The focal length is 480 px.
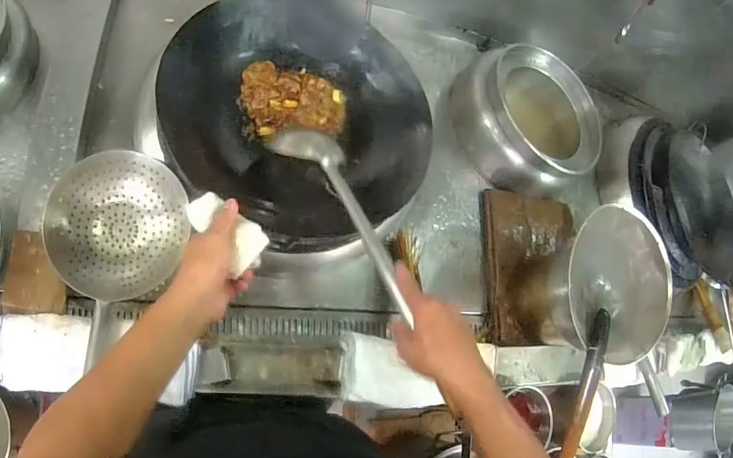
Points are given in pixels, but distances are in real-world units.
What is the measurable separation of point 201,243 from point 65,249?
332 mm

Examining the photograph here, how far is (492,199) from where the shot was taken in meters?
1.059

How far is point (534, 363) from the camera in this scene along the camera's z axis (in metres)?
0.959

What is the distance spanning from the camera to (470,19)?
1.161 m

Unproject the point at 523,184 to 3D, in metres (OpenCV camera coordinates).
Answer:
(0.376, -0.109, 1.106)

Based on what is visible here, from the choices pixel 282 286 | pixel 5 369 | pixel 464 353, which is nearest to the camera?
pixel 464 353

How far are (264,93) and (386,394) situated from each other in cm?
54.9

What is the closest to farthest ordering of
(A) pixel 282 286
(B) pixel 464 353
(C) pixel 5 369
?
(B) pixel 464 353 → (C) pixel 5 369 → (A) pixel 282 286

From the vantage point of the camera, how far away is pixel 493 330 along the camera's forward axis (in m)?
0.980

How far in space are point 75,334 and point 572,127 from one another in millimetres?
1189

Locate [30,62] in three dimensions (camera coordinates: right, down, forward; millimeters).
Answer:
(-640, -354, 741)

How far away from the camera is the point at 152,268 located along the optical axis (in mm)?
708

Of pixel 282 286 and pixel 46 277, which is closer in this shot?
pixel 46 277

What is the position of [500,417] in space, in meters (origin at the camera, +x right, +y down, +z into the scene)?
(0.147, 0.191, 0.465)

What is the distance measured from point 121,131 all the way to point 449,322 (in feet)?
2.307

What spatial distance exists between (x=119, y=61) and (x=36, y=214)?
40.2 centimetres

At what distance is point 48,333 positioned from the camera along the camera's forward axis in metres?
0.604

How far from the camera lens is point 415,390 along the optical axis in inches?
31.92

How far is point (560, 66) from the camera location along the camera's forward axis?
1.107 m

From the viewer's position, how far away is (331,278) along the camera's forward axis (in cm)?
99.9

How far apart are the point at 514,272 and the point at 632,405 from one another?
1529 millimetres

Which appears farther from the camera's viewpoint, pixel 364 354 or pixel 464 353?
pixel 364 354
